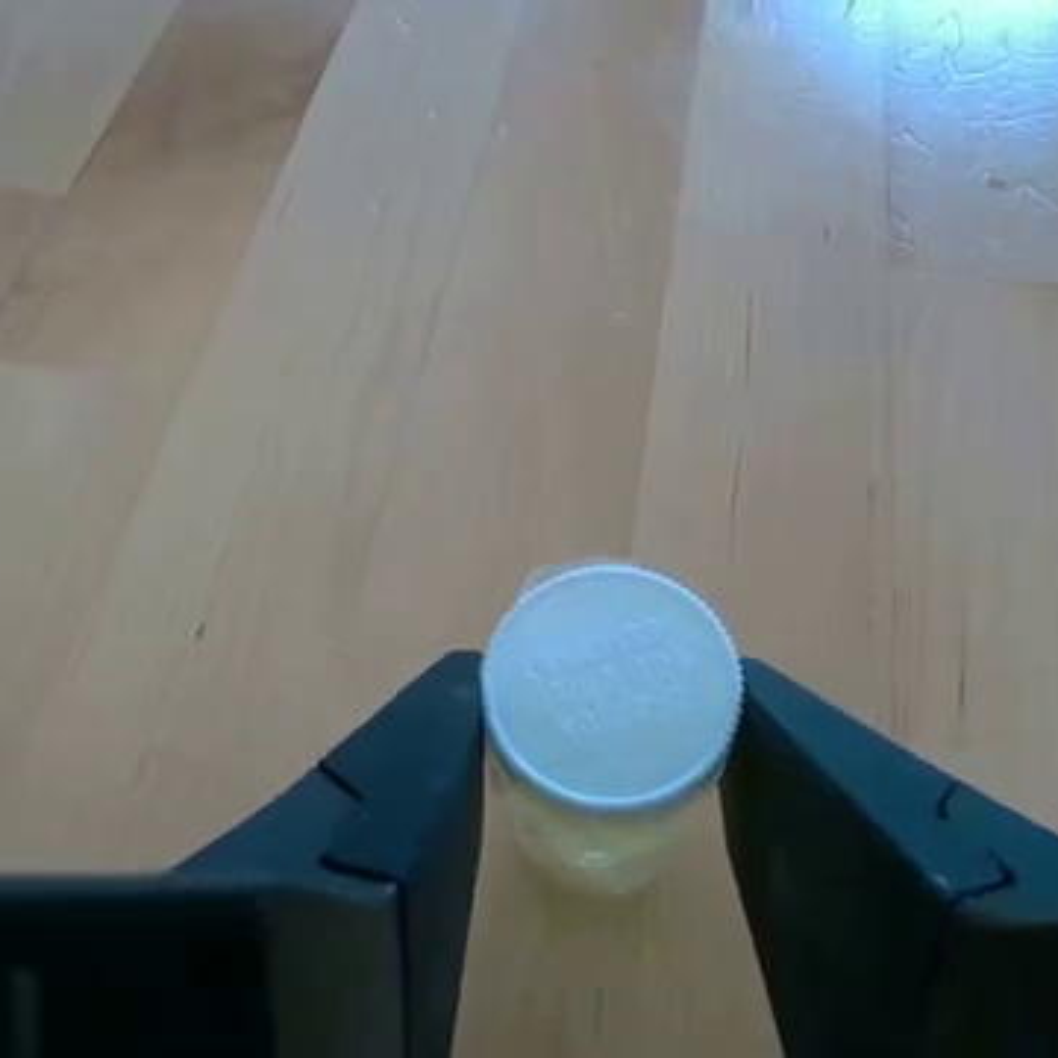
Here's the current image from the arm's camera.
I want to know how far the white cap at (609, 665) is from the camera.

9.7 cm

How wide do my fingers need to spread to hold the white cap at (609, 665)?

2.5 cm

